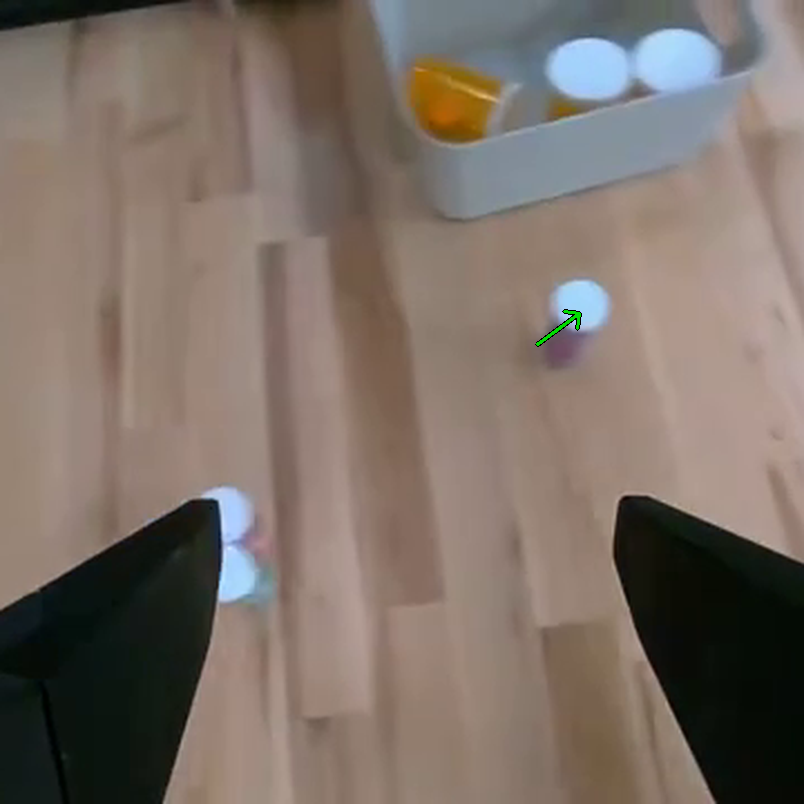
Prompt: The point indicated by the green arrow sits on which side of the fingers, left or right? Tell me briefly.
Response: Should be right.

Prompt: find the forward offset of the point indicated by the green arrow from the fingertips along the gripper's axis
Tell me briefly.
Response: Something like 25.5 centimetres.

